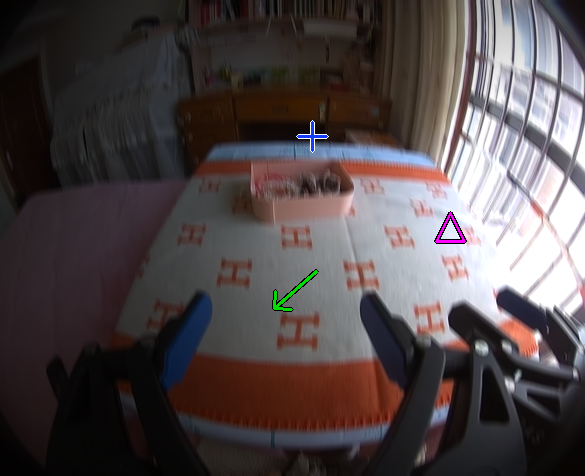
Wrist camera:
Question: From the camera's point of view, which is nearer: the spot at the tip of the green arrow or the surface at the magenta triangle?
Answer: the spot at the tip of the green arrow

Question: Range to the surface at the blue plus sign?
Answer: about 117.1 centimeters

